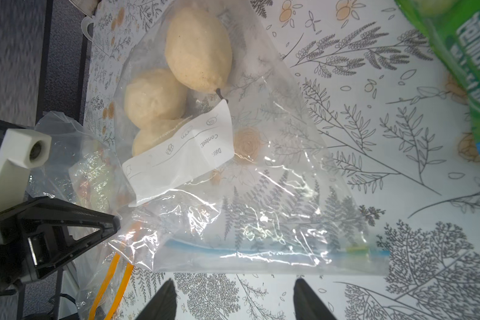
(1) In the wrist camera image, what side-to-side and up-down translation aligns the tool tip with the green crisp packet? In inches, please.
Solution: 4 inches to the right and 4 inches up
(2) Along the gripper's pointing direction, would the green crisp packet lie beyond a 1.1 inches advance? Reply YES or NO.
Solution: YES
